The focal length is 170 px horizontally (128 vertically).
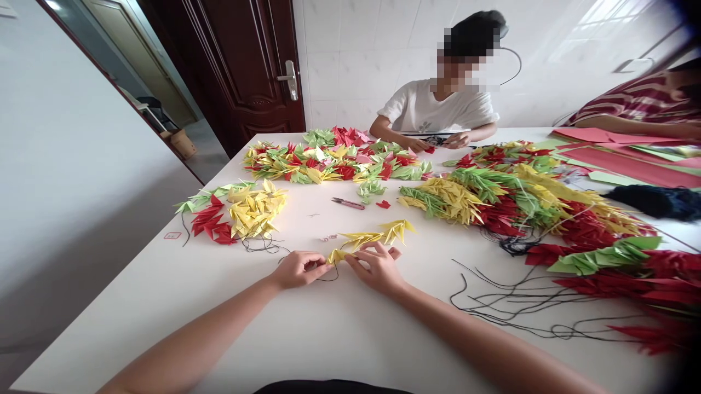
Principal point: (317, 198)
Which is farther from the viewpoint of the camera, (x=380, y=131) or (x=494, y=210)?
(x=380, y=131)

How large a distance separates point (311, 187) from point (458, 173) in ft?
1.395

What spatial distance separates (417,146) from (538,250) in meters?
0.576

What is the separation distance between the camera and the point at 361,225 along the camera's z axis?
45.0cm

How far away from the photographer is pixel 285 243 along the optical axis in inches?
16.55

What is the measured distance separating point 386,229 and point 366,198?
141 millimetres

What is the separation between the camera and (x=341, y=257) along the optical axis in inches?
14.22

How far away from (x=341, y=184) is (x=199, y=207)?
1.548 ft

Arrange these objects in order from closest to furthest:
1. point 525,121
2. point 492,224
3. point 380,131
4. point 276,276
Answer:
1. point 276,276
2. point 492,224
3. point 380,131
4. point 525,121

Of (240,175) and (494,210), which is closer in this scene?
(494,210)

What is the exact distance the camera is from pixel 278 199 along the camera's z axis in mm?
527

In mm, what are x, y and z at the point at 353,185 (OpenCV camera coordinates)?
(123, -57, 591)

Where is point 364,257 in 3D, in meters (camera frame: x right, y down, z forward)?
(0.086, 0.146, 0.320)

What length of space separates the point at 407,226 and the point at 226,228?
451 millimetres

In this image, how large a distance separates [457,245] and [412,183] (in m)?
0.256

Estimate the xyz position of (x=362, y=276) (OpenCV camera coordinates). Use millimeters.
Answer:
(82, 192, 318)

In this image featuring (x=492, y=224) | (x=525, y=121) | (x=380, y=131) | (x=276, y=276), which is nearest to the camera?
(x=276, y=276)

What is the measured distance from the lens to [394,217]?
18.67 inches

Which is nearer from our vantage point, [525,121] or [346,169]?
[346,169]

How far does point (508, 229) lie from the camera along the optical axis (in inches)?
15.72

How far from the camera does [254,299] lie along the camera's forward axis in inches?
11.32

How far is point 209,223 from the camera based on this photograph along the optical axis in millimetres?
454

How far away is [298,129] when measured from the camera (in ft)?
5.953
